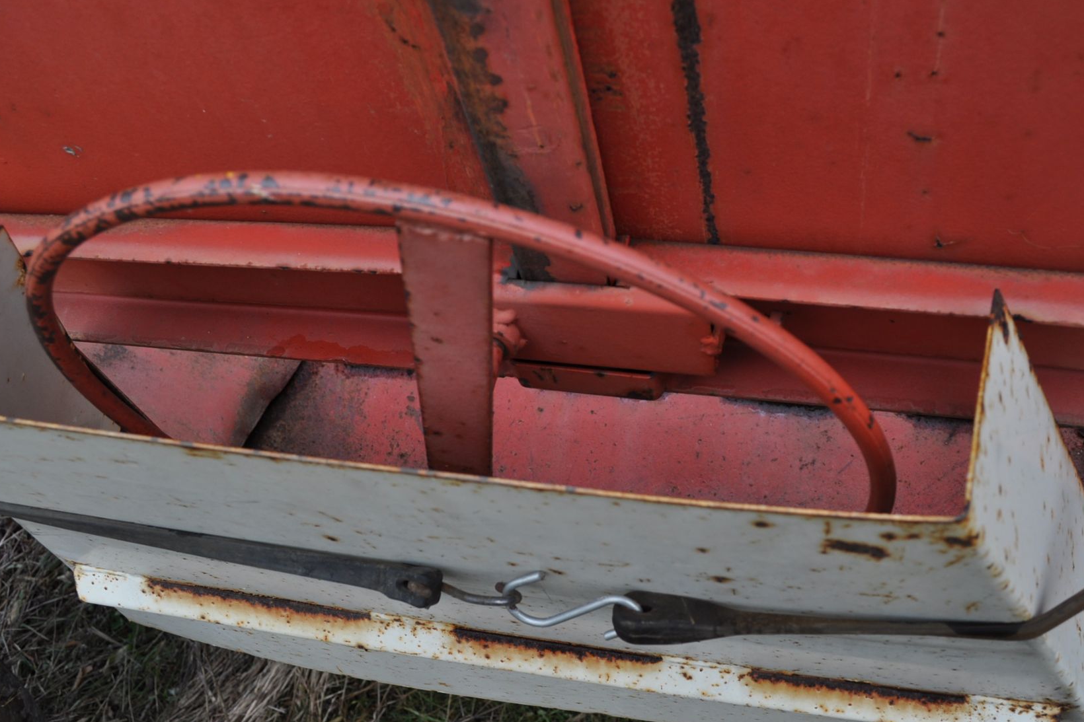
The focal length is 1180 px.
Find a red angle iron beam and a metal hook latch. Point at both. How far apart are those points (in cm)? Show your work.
Red angle iron beam: pixel (761, 277), depth ≈ 71.6 cm
Metal hook latch: pixel (564, 614), depth ≈ 68.5 cm
Gap in the image plane ≈ 23.3 cm
Depth gap = 71.6 − 68.5 = 3.1 cm
Straight-line distance = √(gap in the image plane² + depth gap²) = √(23.3² + 3.1²) = 23.5 cm
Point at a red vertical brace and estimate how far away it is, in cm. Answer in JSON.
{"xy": [452, 343], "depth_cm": 62.2}
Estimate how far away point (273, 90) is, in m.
0.707
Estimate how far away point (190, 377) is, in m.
0.985
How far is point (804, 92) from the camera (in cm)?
62.7
